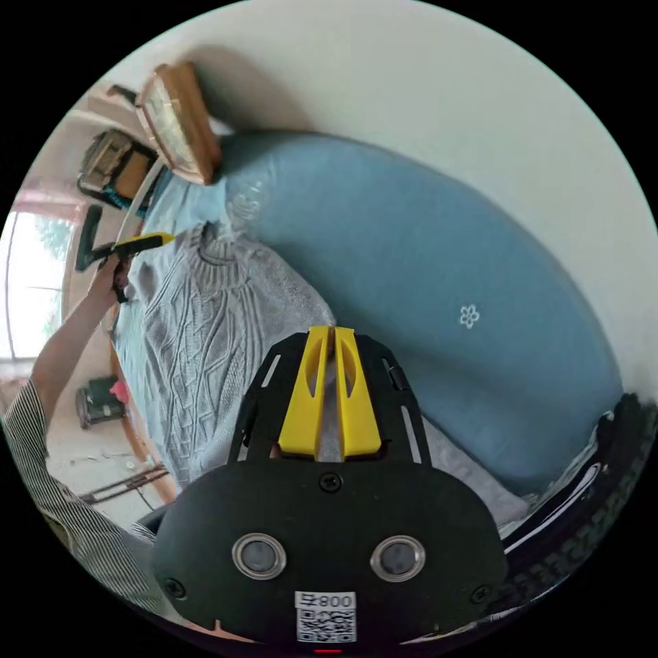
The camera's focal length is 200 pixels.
The estimated depth of point (195, 201) from the camera is 40.3 cm.
Between point (376, 216) and point (467, 371), the one that comes first in depth is point (467, 371).
Of point (491, 420) and point (307, 243), the camera is closer to point (491, 420).
Point (241, 384) is at a depth of 31.2 cm.
Looking through the camera, point (283, 282) is about 27.7 cm away.
